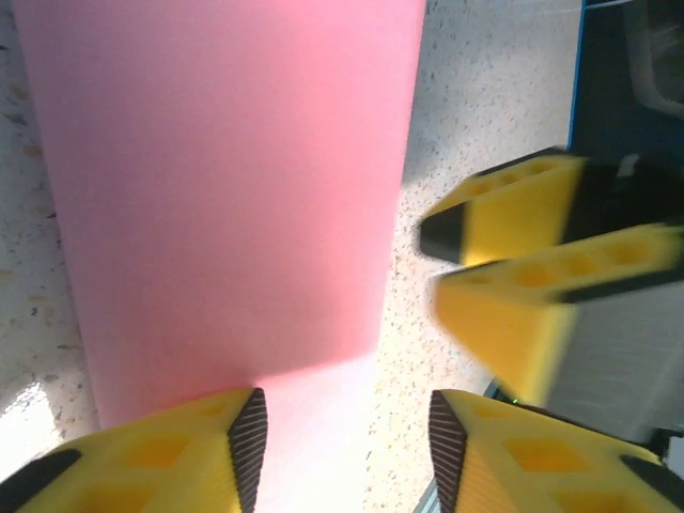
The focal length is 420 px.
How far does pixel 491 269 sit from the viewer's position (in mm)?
119

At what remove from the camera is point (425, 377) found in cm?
28.1

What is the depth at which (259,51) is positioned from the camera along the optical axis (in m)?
0.104

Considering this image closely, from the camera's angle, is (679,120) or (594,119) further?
(594,119)

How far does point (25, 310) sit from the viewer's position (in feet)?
0.301

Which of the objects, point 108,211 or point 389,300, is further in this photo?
point 389,300

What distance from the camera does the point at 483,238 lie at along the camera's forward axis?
16.5 cm

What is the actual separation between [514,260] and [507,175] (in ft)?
0.200

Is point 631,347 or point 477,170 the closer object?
point 631,347

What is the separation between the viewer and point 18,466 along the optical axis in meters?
0.096

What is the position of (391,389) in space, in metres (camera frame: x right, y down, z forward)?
(0.029, 0.078, 0.243)

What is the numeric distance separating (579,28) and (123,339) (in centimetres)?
58.8

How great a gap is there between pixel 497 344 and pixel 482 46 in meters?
0.229

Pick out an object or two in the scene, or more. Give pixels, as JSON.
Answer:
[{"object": "paper", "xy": [224, 182]}]

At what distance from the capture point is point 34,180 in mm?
89

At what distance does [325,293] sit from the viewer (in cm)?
14.0

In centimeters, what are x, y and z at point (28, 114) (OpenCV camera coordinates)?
(-6.6, -3.0, 8.7)

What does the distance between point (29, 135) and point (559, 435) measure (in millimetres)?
118
